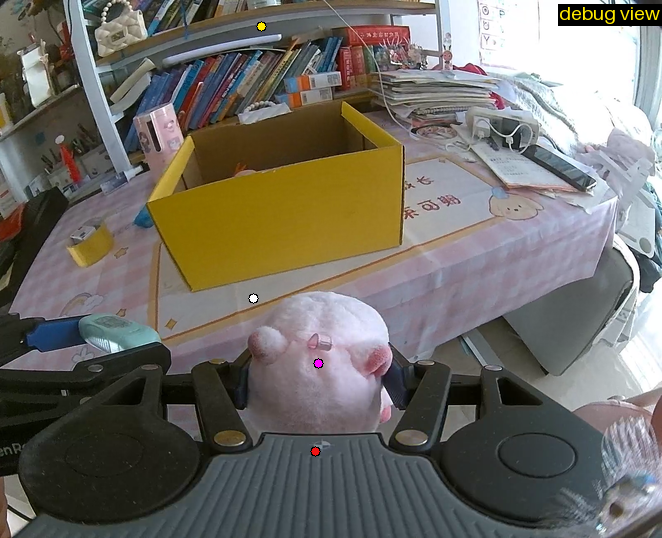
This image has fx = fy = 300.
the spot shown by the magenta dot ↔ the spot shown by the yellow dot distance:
92.7 cm
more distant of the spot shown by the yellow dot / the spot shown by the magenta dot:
the spot shown by the yellow dot
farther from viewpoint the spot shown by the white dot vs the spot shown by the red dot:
the spot shown by the white dot
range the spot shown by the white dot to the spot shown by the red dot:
26.0 cm
